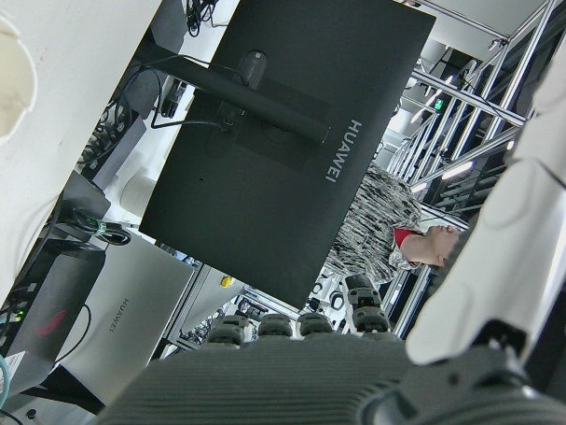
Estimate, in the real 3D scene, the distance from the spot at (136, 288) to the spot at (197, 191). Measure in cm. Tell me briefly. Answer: About 27.0 centimeters apart.
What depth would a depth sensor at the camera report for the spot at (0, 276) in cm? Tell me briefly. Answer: About 49.1 centimeters from the camera.
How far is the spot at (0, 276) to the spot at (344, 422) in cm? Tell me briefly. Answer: About 53.2 centimeters apart.
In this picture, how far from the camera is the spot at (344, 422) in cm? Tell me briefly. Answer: 8.0 centimeters or so.
